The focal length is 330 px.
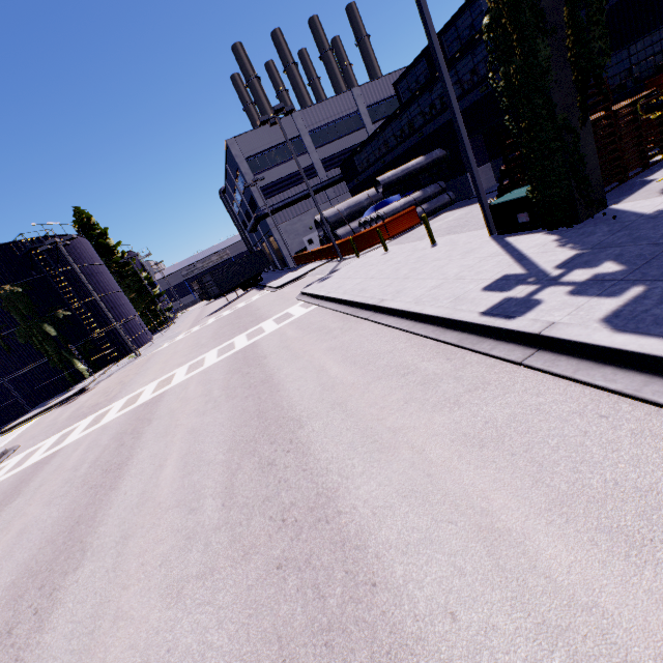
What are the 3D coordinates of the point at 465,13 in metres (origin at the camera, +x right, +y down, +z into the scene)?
(8.11, -19.20, 20.05)

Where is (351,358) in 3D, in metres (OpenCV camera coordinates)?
(0.44, 0.60, 7.20)

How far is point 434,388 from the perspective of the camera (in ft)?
15.8

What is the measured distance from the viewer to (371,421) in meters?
4.82

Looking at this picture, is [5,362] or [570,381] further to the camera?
[5,362]

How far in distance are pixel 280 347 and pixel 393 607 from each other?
28.0ft

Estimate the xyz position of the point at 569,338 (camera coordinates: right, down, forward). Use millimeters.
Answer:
(2883, 82, 4020)

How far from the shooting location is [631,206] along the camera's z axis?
712 cm

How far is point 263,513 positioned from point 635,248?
690 cm

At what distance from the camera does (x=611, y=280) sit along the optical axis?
481 centimetres

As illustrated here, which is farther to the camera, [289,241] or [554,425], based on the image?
[289,241]

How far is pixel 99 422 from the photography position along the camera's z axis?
12.6 metres

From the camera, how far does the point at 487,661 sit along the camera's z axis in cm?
203

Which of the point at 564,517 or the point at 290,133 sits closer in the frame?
the point at 564,517

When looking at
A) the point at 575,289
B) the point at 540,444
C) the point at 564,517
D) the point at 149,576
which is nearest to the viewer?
the point at 564,517

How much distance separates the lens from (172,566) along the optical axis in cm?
398

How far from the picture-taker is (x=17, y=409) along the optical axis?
26.0 meters

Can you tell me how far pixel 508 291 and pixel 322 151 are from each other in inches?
1537

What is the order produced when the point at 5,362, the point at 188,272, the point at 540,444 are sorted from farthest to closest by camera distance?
1. the point at 188,272
2. the point at 5,362
3. the point at 540,444

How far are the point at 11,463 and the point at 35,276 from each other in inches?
818

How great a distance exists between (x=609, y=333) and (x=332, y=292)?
10.3 meters

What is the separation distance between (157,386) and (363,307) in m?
9.31

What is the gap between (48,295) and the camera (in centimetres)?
2750
